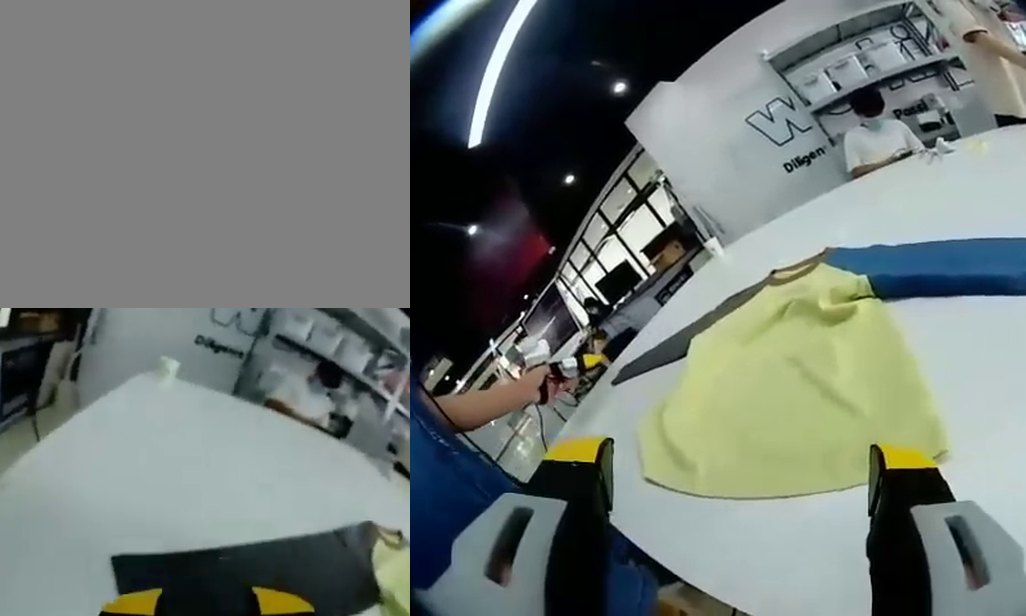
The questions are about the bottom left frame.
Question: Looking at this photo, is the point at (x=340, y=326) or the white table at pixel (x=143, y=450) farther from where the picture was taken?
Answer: My answer is the point at (x=340, y=326).

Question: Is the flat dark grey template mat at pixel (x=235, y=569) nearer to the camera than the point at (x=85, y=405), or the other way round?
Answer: The flat dark grey template mat at pixel (x=235, y=569) is in front.

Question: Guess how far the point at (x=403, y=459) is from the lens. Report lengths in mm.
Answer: Approximately 1263 mm.

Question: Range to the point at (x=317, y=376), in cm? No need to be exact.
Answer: Somewhere near 156 cm.

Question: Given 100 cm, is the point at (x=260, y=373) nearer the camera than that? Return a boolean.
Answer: false

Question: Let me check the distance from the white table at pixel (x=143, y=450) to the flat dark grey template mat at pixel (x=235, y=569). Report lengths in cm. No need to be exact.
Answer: ~23 cm

